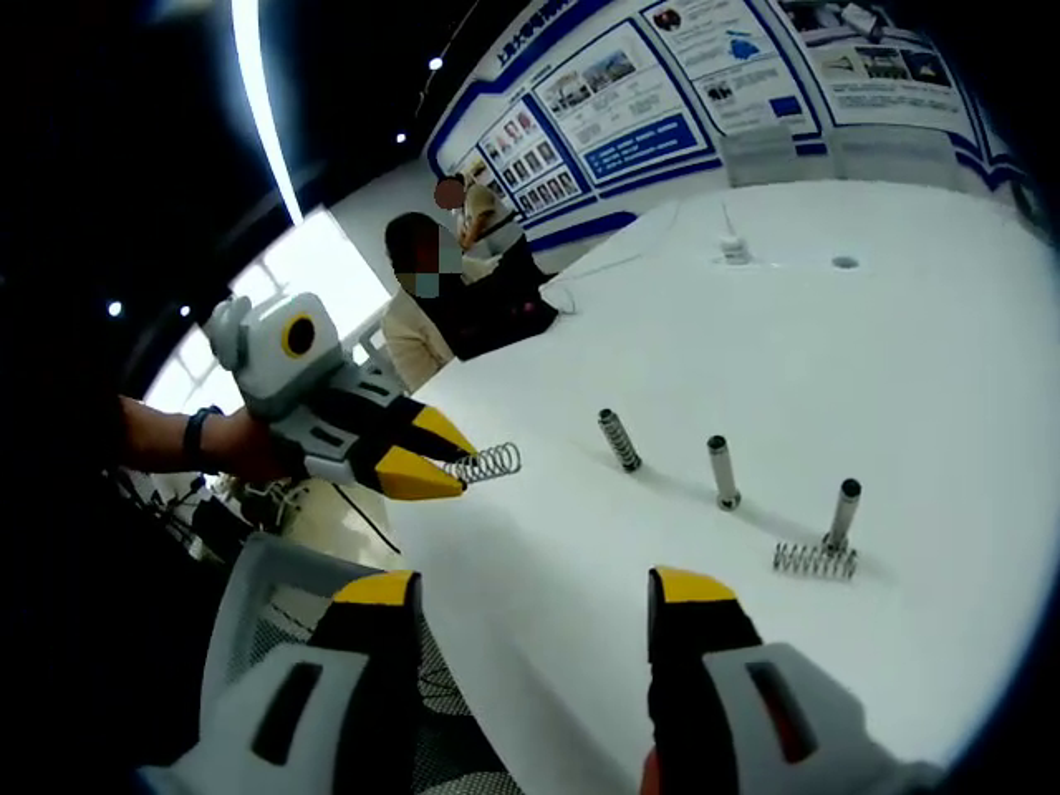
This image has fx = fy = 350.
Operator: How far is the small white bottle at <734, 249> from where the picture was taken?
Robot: approx. 39.7 cm
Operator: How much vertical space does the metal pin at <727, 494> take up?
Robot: approx. 5.7 cm
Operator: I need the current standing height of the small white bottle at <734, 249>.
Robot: approx. 4.0 cm
